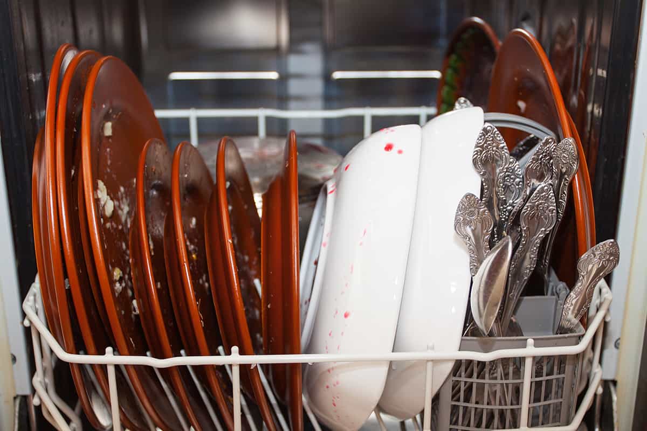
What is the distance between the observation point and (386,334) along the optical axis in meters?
0.49

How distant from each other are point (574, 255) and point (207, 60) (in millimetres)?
766

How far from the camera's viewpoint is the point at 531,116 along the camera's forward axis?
26.7 inches

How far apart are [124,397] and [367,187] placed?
0.99ft

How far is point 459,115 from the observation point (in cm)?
53

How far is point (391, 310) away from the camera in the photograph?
1.59 feet

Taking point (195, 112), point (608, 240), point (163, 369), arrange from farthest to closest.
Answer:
1. point (195, 112)
2. point (163, 369)
3. point (608, 240)

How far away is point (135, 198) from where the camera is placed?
2.17ft

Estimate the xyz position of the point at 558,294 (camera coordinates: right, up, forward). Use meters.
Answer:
(0.22, -0.07, 0.58)

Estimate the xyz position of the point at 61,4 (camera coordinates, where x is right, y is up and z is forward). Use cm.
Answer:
(-29, 23, 68)

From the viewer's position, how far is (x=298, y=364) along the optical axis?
1.70 ft

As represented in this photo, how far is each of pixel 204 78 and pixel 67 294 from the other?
0.67 m

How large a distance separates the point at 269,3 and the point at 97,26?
1.15ft

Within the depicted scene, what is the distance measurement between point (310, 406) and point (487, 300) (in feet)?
0.66

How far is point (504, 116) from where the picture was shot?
1.95ft

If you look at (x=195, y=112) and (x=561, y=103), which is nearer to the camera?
(x=561, y=103)

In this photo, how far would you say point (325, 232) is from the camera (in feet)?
1.82

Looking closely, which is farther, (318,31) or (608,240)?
(318,31)

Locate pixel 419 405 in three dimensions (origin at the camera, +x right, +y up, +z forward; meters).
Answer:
(0.08, -0.17, 0.54)

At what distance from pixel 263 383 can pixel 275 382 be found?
0.02 meters

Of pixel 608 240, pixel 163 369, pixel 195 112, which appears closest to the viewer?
pixel 608 240

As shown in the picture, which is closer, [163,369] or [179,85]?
[163,369]

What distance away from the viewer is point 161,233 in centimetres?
63
